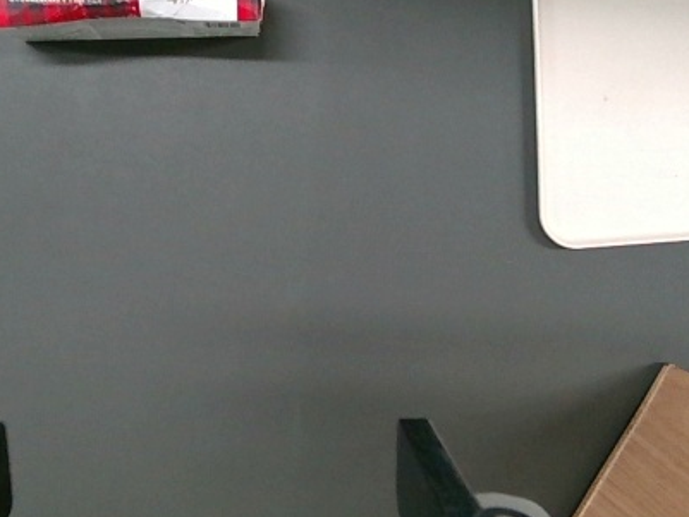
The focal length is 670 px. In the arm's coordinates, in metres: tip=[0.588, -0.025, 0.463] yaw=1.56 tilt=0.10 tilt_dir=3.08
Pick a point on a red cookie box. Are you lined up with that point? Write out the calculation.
Red cookie box: at (124, 2)
Where the gripper would land: (229, 235)
Gap right in the image ≈ -0.074 m
Gap up in the image ≈ 0.186 m
Image right, in the arm's axes = (cos(yaw), sin(yaw)) = (cos(1.56), sin(1.56)) = (0.011, 1.000)
Image up, in the arm's axes = (-sin(yaw), cos(yaw)) = (-1.000, 0.011)
Move = gap right × image right + gap up × image up = -0.074 × (0.011, 1.000) + 0.186 × (-1.000, 0.011) = (-0.187, -0.072) m
Target = tip + move = (0.588, -0.025) + (-0.187, -0.072) = (0.401, -0.097) m
Length of the move = √((-0.187)² + (-0.072)²) = 0.200 m
Lined up (within 0.02 m)? 0.200 ≥ 0.02, so no
